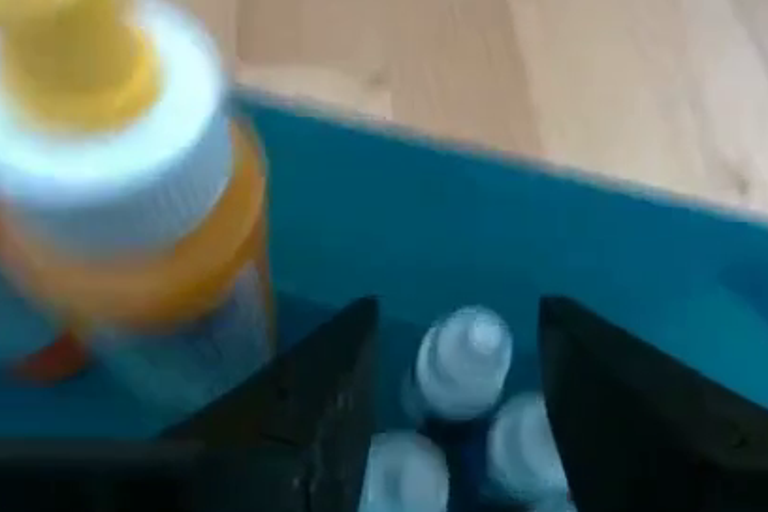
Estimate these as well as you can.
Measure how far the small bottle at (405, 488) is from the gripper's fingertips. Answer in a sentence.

The straight-line distance between the gripper tips and the small bottle at (405, 488) is 2.9 cm.

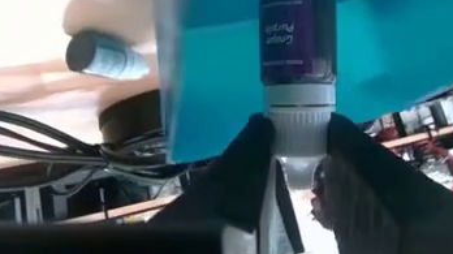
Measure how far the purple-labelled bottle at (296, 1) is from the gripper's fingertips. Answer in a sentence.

The straight-line distance between the gripper tips and the purple-labelled bottle at (296, 1) is 3.5 cm.

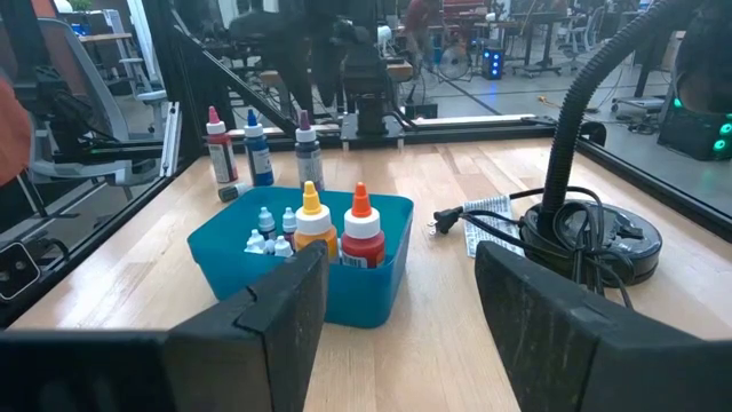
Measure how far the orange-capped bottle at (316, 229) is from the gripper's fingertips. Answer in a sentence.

The straight-line distance between the gripper tips and the orange-capped bottle at (316, 229) is 17.9 cm.

